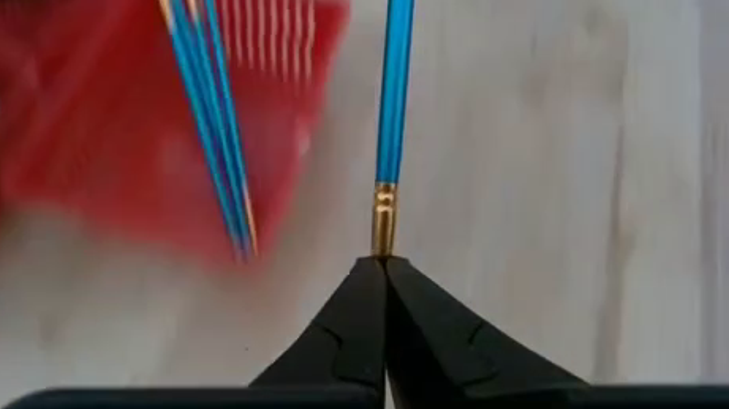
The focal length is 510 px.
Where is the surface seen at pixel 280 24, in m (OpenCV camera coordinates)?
(-0.047, -0.100, 0.277)

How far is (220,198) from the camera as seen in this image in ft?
0.822

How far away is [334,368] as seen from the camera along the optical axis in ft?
0.204

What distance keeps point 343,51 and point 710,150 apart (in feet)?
0.733

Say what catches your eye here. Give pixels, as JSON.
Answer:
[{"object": "thin blue brush", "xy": [399, 46]}]

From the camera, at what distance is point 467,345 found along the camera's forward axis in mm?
69

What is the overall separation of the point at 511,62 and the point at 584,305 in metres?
0.154

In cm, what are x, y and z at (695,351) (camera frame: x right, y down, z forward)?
(15.6, 7.0, 25.6)

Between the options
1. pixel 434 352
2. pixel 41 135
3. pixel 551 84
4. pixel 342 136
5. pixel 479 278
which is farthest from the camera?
pixel 551 84

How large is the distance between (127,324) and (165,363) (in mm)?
26

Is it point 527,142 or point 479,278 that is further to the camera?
point 527,142

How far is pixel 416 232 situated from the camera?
0.871 ft

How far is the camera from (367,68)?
12.18 inches

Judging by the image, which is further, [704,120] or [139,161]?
[704,120]

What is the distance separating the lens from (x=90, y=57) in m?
0.230

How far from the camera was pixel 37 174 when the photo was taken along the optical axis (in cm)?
20.8

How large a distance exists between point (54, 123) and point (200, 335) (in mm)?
115

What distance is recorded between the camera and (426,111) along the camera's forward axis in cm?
30.0
